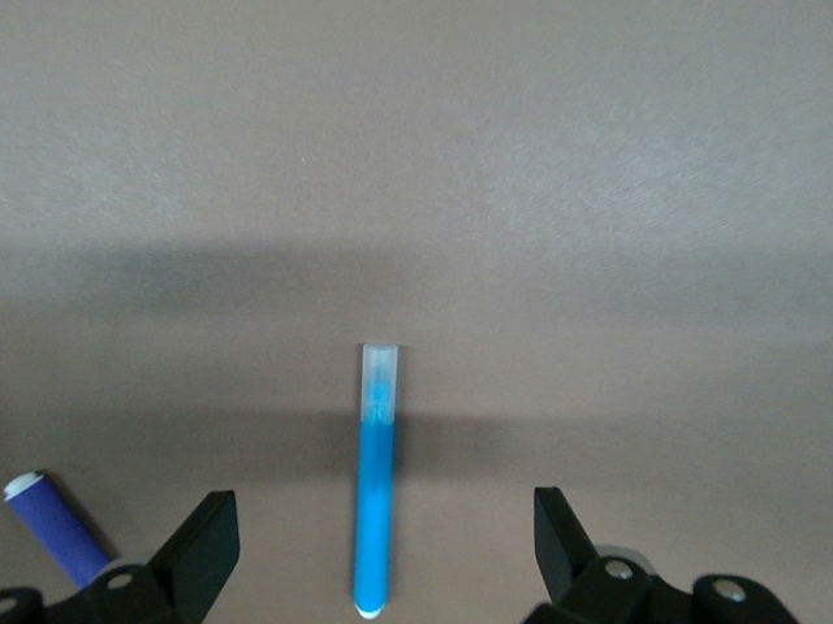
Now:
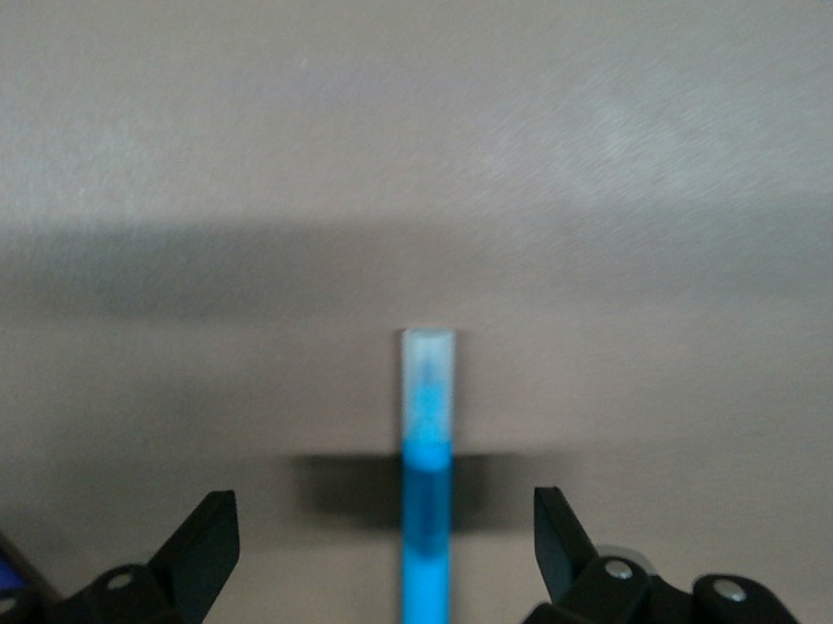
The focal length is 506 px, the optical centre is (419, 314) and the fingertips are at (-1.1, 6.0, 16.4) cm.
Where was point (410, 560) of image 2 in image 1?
[363, 503]
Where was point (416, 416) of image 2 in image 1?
[369, 404]
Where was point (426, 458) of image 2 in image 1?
[376, 434]
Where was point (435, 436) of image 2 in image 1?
[383, 418]
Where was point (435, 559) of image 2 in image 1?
[382, 503]
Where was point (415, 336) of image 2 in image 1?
[371, 348]
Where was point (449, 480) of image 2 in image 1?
[393, 449]
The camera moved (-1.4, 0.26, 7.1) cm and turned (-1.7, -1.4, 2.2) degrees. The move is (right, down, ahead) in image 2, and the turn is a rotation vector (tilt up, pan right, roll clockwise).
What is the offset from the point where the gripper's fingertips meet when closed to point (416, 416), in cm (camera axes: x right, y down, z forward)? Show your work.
In image 1: (369, 404)
Lens distortion: small
With the camera's turn undone = (369, 404) rotated by (1.7, 1.4, -2.2) degrees = (385, 390)
Parallax in x = 385 - 416 = -31 px
Pixels from centre = 385 - 419 = -34 px
Depth = (focal length × move right - pixels from centre × move ahead) / parallax = (506 × (-1.4) - (-34) × 7.1) / (-31) = (-708.4 - (-241.4)) / (-31) = -467 / (-31) = 15.1 cm
Right of the camera = (x - centre x) × depth / focal length = (416 - 419) × 15.1 / 506 = -0.1 cm
Down from the camera = (y - centre y) × depth / focal length = (416 - 314) × 15.1 / 506 = 3.0 cm
Offset = (right, down, depth) - fingertips = (-0.1, 3.0, 15.1) - (-1.1, 6.0, 16.4) = (1.0, -3.0, -1.3) cm
Between the fingers? no
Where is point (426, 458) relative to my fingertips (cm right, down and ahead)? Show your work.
In image 1: (376, 434)
Lens distortion: small
With the camera's turn undone = (376, 434) rotated by (1.7, 1.4, -2.2) degrees = (393, 419)
Parallax in y = 419 - 458 = -39 px
Pixels from centre = 419 - 314 = 105 px
Depth = (focal length × move down - pixels from centre × move ahead) / parallax = (506 × 0.26 - 105 × 7.1) / (-39) = (131.56 - 745.5) / (-39) = -613.94 / (-39) = 15.7 cm
Right of the camera = (x - centre x) × depth / focal length = (426 - 419) × 15.7 / 506 = 0.2 cm
Down from the camera = (y - centre y) × depth / focal length = (458 - 314) × 15.7 / 506 = 4.5 cm
Offset = (right, down, depth) - fingertips = (0.2, 4.5, 15.7) - (-1.1, 6.0, 16.4) = (1.3, -1.5, -0.7) cm
Between the fingers? maybe
